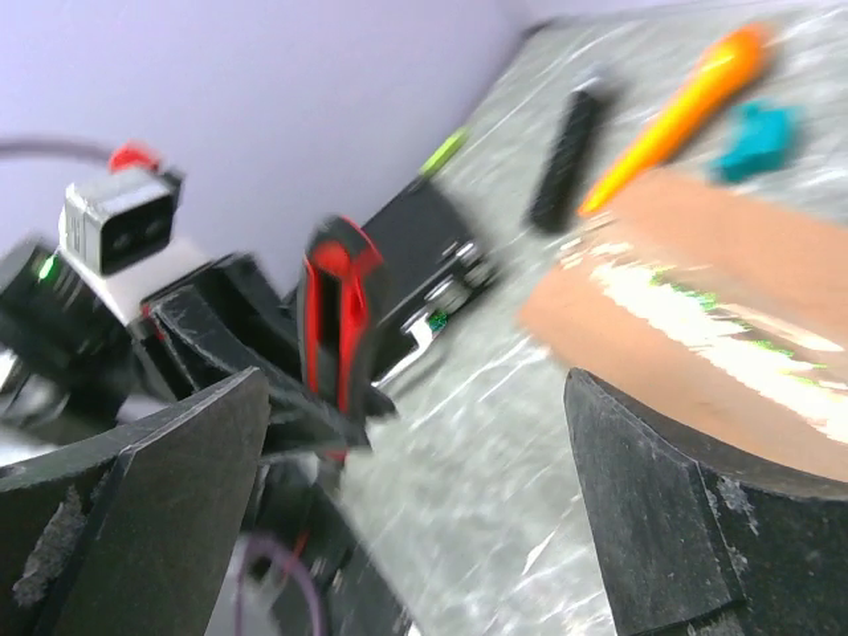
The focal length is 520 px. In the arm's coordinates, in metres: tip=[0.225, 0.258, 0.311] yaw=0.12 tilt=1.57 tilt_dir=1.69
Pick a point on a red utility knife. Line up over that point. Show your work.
Red utility knife: at (346, 278)
Going straight down, the gripper lands at: (712, 583)
Error right in the image ≈ -0.046 m
Error up in the image ≈ 0.071 m
Image right, in the arm's axes = (cos(yaw), sin(yaw)) = (cos(0.12), sin(0.12)) = (0.993, 0.120)
Image up, in the arm's axes = (-sin(yaw), cos(yaw)) = (-0.120, 0.993)
Move = error right × image right + error up × image up = -0.046 × (0.993, 0.120) + 0.071 × (-0.120, 0.993) = (-0.054, 0.065) m
Goal = tip + move = (0.225, 0.258) + (-0.054, 0.065) = (0.171, 0.323) m
Length of the move = √((-0.054)² + 0.065²) = 0.085 m
Already lined up (within 0.02 m)? 0.085 ≥ 0.02, so no
